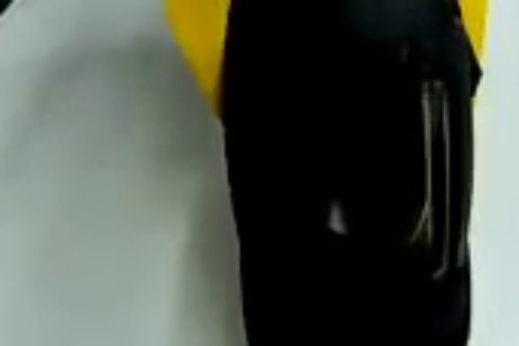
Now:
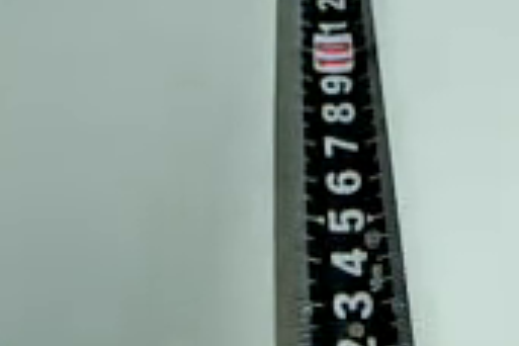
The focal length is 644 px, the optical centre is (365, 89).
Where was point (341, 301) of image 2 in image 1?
out of view
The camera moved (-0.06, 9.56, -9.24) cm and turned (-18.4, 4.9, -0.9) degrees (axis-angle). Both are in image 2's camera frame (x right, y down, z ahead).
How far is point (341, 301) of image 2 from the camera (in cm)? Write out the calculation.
Same point in image 1: out of view, so can't triangulate
Depth ≈ 13.1 cm
